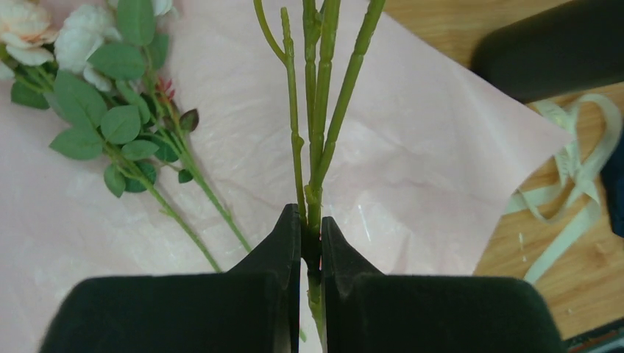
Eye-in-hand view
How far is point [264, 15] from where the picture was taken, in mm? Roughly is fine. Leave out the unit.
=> 342
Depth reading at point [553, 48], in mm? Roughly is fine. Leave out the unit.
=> 299
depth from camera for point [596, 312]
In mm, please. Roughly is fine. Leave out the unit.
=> 487
